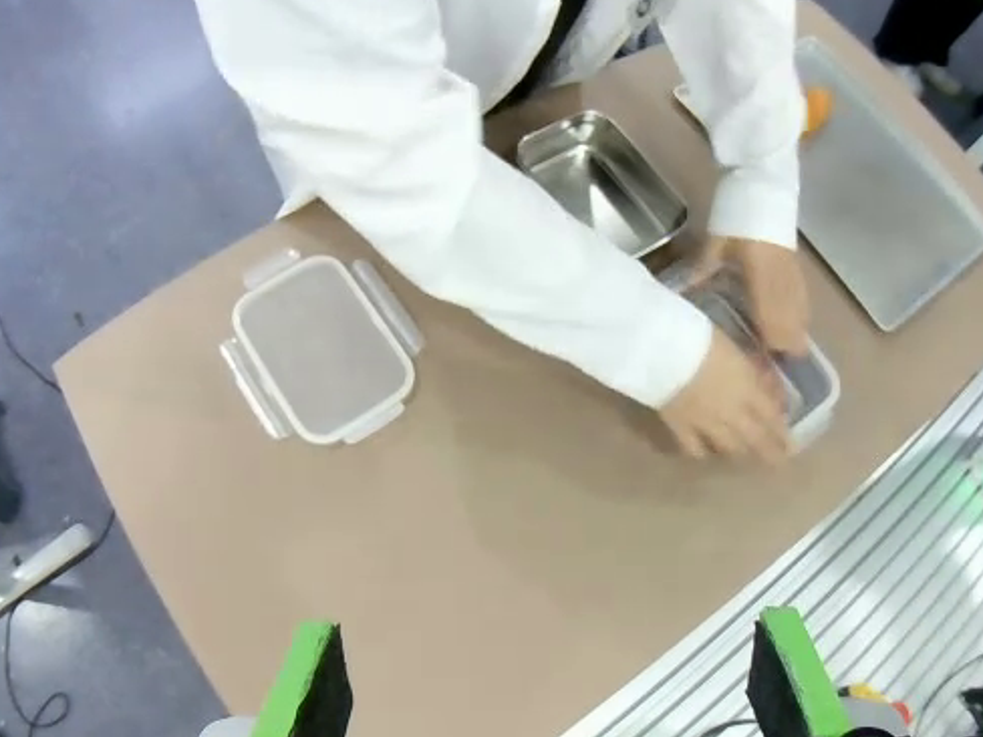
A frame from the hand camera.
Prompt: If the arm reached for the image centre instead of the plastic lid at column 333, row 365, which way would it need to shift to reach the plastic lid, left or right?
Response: left

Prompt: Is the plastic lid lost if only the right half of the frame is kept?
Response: yes

